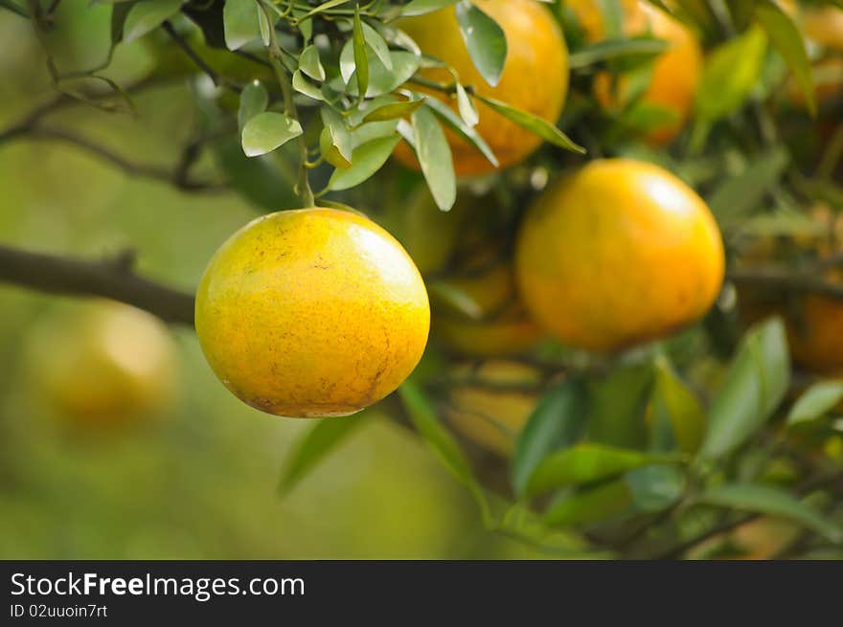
If you measured the green leaf located at column 588, row 465 with a tape, what would you get along its longest side? 5.8 cm.
Judging by the image, how wide do you think the ripe orange on branch located at column 312, row 313 is? 6.5 cm.
Distance from camera: which is greater, the green leaf located at column 588, row 465 or the ripe orange on branch located at column 312, row 313? The green leaf.
